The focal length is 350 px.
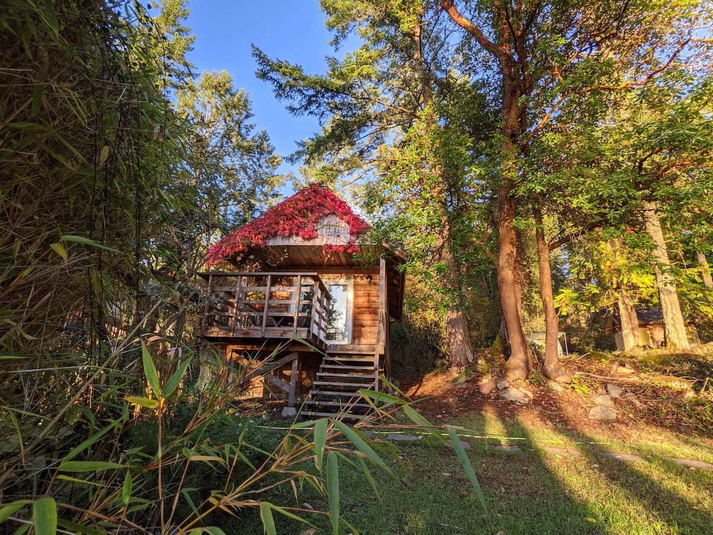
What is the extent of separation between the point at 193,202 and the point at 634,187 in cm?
768

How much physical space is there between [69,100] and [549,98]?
26.8 feet

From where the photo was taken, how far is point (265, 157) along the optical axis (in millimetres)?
23344

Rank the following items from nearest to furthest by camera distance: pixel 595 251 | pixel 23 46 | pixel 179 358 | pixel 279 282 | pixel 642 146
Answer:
pixel 23 46 < pixel 179 358 < pixel 642 146 < pixel 595 251 < pixel 279 282

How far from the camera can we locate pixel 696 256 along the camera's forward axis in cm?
1653

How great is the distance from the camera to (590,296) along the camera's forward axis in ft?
27.5

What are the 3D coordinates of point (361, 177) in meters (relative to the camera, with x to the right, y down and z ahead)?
(0.20, -3.56, 13.65)

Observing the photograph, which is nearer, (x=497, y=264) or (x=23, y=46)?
(x=23, y=46)

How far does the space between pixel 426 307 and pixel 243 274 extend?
9556 mm

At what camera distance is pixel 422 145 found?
314 inches

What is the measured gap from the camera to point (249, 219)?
449 inches

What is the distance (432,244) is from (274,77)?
7.71 m

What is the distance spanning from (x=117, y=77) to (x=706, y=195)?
7.87 meters

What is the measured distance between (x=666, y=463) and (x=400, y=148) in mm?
11464

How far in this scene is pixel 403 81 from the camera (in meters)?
12.4

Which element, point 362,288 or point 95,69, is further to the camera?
point 362,288

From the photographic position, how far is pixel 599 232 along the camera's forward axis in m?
6.79

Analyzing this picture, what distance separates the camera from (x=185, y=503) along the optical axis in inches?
87.4

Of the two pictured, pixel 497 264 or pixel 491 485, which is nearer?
pixel 491 485

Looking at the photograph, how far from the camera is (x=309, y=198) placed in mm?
8773

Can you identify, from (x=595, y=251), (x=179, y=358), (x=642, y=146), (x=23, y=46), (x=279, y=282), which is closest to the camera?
(x=23, y=46)

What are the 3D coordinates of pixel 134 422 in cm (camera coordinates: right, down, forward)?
(-92, 64, 144)

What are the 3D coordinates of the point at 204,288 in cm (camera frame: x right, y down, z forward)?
(-321, 45, 729)
